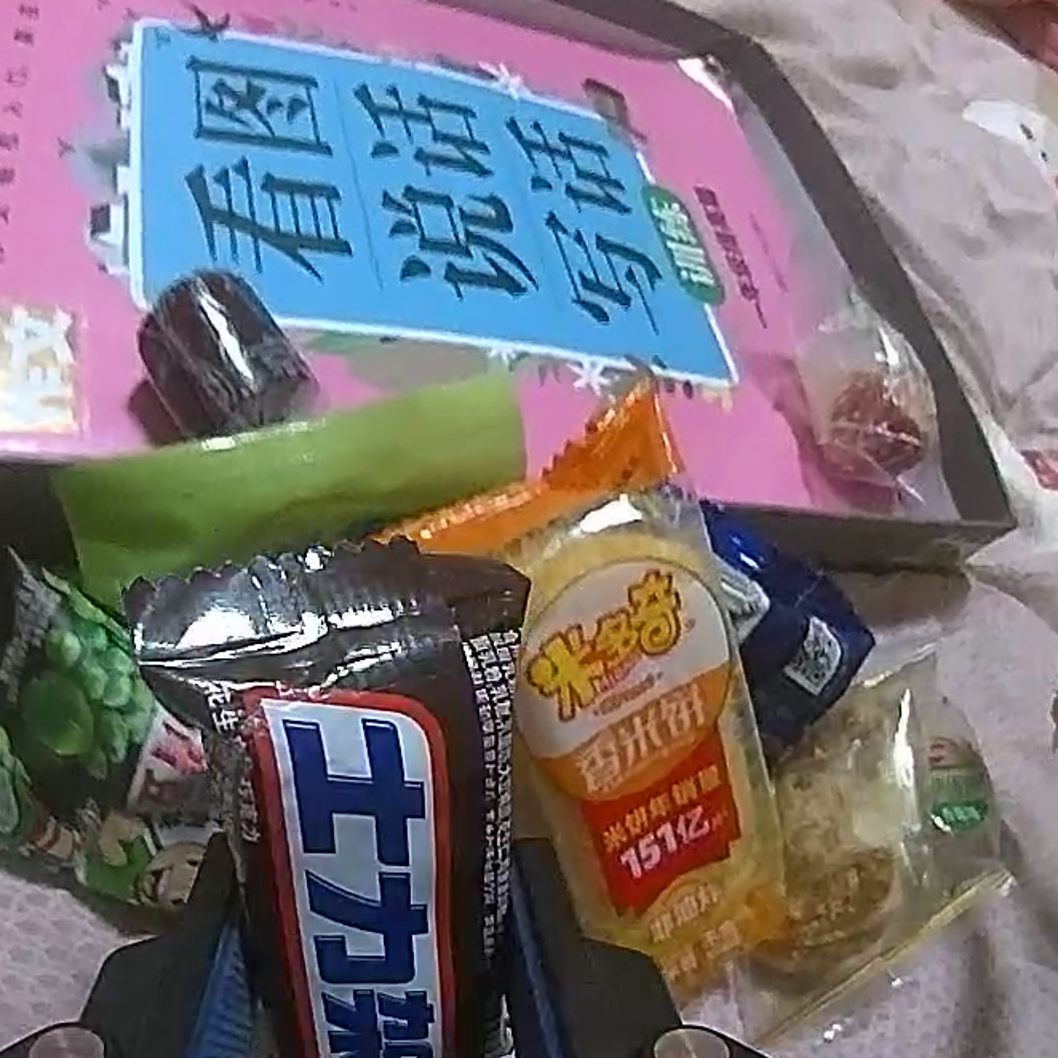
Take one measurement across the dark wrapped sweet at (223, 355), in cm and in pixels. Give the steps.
Real span ≈ 2.5 cm
Endpoints: (155, 390), (281, 327)
Apparent span = √((281 - 155)² + (390 - 327)²) = 141 px
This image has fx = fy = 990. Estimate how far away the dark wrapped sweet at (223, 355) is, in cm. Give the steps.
Depth = focal length · real span / apparent span = 990 · 2.5 / 141 = 17.6 cm
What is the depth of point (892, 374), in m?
0.242
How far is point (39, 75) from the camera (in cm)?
21.3
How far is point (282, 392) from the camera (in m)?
0.171
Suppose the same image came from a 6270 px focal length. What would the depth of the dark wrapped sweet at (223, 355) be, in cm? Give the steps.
Depth = focal length · real span / apparent span = 6270 · 2.5 / 141 = 111.2 cm
